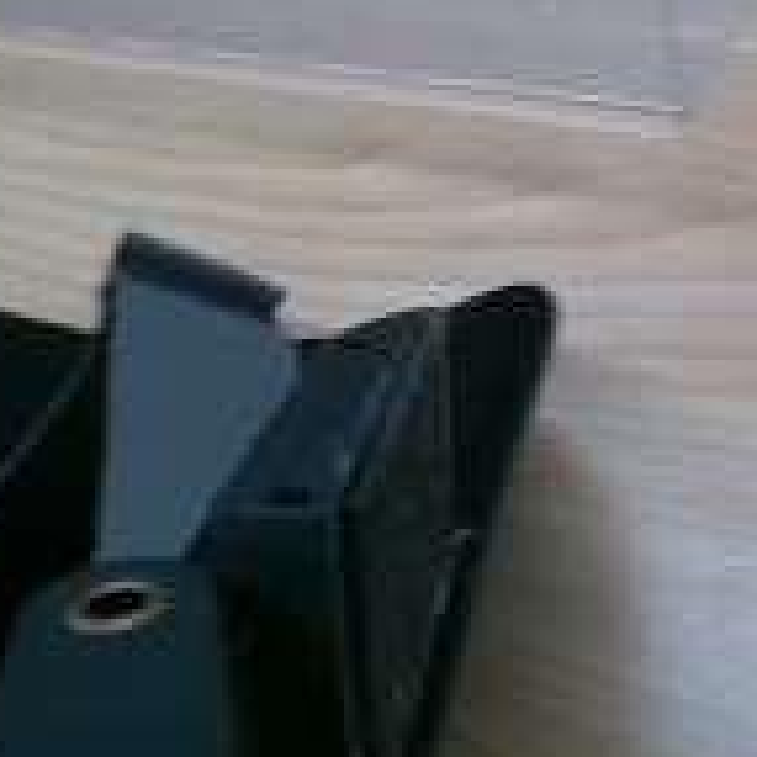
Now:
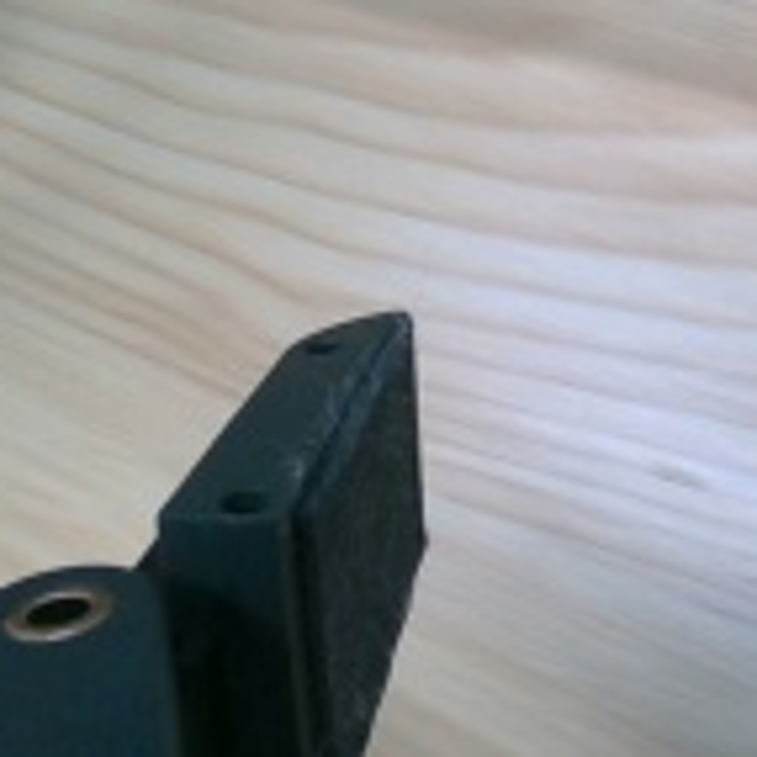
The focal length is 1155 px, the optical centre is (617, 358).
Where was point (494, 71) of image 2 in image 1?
[337, 176]
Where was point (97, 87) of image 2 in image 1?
[50, 206]
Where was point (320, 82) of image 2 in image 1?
[214, 191]
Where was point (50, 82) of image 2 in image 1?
[13, 205]
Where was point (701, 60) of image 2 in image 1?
[478, 159]
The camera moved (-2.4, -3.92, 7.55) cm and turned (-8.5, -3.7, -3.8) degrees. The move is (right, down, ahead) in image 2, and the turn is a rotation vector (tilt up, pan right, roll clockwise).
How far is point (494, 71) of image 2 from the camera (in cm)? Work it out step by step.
In image 1: (337, 176)
Lens distortion: small
Corrected for the turn = (337, 176) rotated by (8.5, 3.7, 3.8) degrees = (425, -18)
Shift in y = -18 - 71 = -89 px
Pixels from centre = -18 - 358 = -376 px
Depth = (focal length * move down - pixels from centre * move ahead) / shift = (1155 * (-3.92) - (-376) * 7.55) / (-89) = (-4527.6 - (-2838.8)) / (-89) = -1688.8 / (-89) = 19.0 cm
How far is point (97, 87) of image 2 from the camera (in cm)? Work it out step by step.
In image 1: (50, 206)
Lens distortion: small
Corrected for the turn = (50, 206) rotated by (8.5, 3.7, 3.8) degrees = (140, -1)
Shift in y = -1 - 87 = -88 px
Pixels from centre = -1 - 358 = -359 px
Depth = (focal length * move down - pixels from centre * move ahead) / shift = (1155 * (-3.92) - (-359) * 7.55) / (-88) = (-4527.6 - (-2710.45)) / (-88) = -1817.15 / (-88) = 20.6 cm
